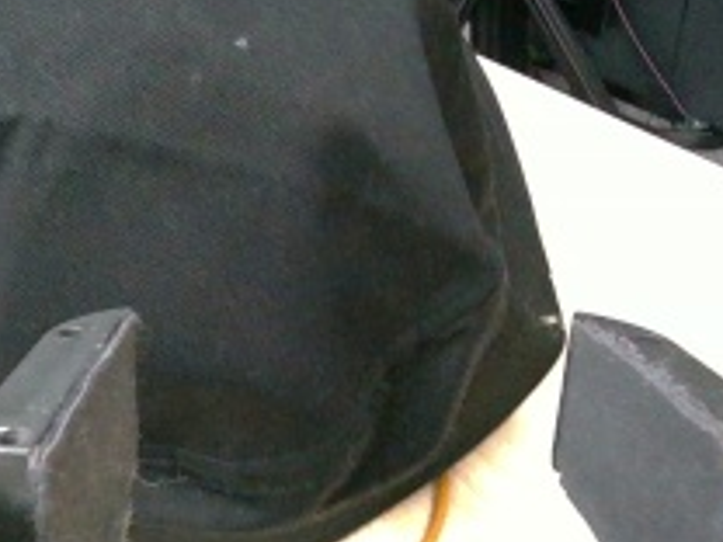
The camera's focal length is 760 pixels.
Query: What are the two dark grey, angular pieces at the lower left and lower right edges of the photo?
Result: They look like the fingers of the gripper that carries the camera.
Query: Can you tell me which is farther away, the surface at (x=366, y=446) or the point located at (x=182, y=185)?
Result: The surface at (x=366, y=446) is further.
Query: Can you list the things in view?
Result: There is a black fabric item, two dark gripper fingers, a pale surface, a bit of thin yellow-brown cord, and some dark items in the background.
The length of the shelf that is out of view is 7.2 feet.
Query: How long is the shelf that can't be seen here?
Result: The shelf is 7.2 feet long.
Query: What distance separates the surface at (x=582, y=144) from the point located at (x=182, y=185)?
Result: About 14.8 inches.
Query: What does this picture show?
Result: It is a close view between two dark gripper fingers, looking at a creased black fabric item on a pale surface.
